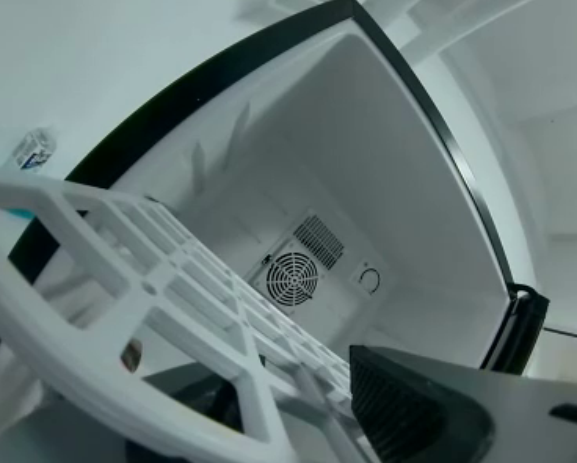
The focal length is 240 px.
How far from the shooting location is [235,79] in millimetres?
115

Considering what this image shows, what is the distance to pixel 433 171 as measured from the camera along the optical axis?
193mm

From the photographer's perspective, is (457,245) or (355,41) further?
(457,245)

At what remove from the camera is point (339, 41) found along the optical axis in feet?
0.480

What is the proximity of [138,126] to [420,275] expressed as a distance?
405 millimetres

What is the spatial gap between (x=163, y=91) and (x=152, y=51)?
0.591m

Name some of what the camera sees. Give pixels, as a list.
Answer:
- shelf (113, 295)

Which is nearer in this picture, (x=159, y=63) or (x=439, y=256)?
(x=439, y=256)

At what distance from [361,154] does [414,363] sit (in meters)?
0.222

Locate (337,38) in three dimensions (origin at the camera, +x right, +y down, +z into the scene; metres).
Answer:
(0.034, -0.142, 0.141)

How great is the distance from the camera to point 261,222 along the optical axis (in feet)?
1.090

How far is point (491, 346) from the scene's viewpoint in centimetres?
22.1

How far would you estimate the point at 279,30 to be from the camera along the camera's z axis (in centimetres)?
12.1

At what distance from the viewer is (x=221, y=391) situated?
0.064 meters

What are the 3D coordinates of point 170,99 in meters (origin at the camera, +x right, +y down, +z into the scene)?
(-0.061, -0.066, 0.104)

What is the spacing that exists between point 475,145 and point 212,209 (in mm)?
1477

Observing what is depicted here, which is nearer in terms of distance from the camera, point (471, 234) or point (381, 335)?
point (471, 234)

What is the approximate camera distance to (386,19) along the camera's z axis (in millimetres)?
681
